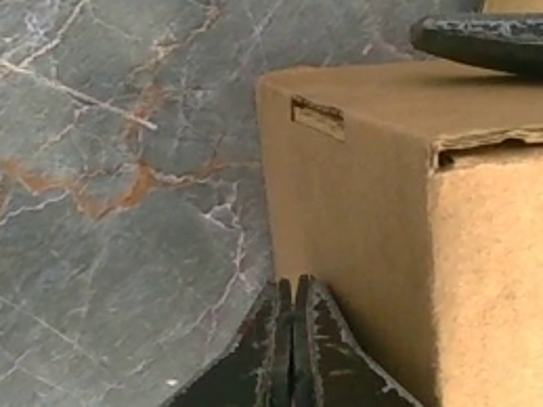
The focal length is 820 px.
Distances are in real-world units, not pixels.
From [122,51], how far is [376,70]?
52 mm

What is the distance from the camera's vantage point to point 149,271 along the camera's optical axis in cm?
17.8

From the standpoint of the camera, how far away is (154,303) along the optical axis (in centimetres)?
18.0

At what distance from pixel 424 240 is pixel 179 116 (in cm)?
8.7

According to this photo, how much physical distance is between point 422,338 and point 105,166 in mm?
89

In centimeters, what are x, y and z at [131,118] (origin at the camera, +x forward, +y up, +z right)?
(16.9, 1.7, -2.9)

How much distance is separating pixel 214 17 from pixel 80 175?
0.140 feet

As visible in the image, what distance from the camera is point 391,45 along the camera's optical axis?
0.188 metres

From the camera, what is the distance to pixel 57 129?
0.164 meters

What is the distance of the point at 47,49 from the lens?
0.527 ft

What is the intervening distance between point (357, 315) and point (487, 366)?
2.9cm

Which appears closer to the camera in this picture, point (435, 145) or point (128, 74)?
point (435, 145)

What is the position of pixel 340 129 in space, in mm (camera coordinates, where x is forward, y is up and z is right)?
(124, 11, 10)

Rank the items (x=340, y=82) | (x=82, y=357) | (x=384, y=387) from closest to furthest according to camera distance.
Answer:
(x=384, y=387), (x=340, y=82), (x=82, y=357)

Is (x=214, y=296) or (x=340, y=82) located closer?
(x=340, y=82)

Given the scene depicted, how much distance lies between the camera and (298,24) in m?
0.179

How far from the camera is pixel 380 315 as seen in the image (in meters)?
0.116

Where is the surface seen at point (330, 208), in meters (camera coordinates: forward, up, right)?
(0.133, -0.001, 0.010)

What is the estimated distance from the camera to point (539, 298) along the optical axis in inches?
3.93

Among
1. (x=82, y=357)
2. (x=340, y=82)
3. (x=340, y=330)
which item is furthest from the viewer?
(x=82, y=357)

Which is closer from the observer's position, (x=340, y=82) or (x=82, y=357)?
(x=340, y=82)

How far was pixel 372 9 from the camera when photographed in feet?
0.607
